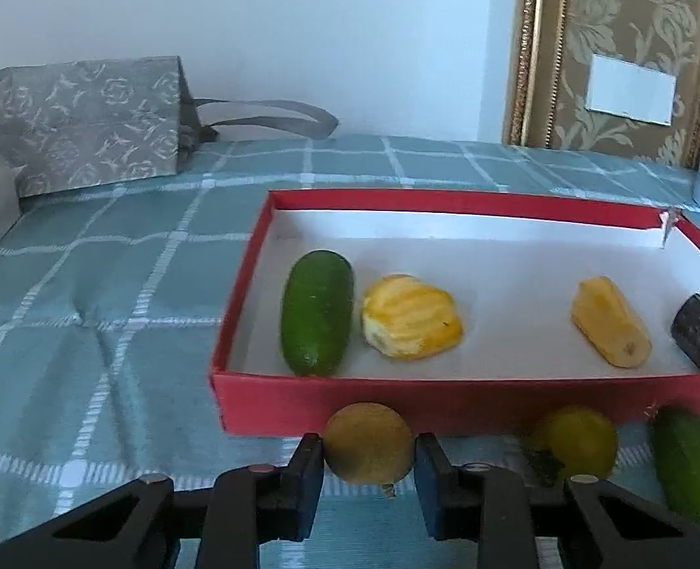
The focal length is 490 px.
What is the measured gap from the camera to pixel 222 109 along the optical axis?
53.4 cm

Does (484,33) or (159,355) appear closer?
(159,355)

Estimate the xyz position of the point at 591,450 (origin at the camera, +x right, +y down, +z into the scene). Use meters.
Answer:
(0.085, 0.057, 0.150)

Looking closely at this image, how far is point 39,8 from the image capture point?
22.52 inches

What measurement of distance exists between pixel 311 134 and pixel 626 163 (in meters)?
0.42

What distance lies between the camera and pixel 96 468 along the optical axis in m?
0.16

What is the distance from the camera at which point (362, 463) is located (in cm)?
13.1

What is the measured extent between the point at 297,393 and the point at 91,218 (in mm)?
299

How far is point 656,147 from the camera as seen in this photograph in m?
0.69

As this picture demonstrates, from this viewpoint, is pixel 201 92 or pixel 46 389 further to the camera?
pixel 201 92

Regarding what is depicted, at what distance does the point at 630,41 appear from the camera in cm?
60.3

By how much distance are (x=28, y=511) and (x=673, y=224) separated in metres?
0.45

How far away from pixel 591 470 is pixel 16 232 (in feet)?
1.47

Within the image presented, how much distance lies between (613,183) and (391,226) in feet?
1.09

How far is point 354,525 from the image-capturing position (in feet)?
0.50

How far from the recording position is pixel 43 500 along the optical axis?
0.490 feet

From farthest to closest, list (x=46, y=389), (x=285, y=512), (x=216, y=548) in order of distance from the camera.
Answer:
(x=46, y=389), (x=285, y=512), (x=216, y=548)

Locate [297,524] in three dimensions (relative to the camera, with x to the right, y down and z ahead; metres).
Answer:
(-0.011, 0.049, 0.093)

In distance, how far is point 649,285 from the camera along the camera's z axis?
0.964 feet

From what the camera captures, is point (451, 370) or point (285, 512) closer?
point (285, 512)

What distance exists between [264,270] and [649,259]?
0.915ft

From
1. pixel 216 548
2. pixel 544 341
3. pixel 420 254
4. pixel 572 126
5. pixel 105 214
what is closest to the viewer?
pixel 216 548

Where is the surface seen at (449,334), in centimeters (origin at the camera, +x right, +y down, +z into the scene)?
(4.6, 2.3, 22.3)
